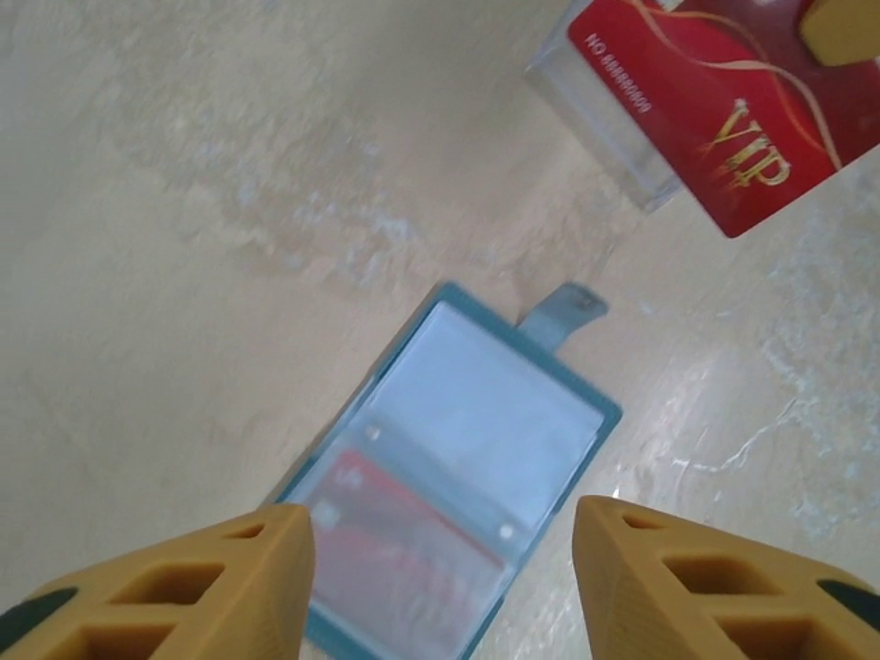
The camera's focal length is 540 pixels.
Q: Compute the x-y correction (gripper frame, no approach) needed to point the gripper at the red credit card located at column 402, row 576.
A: Move 1.5 centimetres left and 12.2 centimetres down.
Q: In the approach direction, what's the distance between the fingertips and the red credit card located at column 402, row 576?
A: 8.7 centimetres along the approach axis.
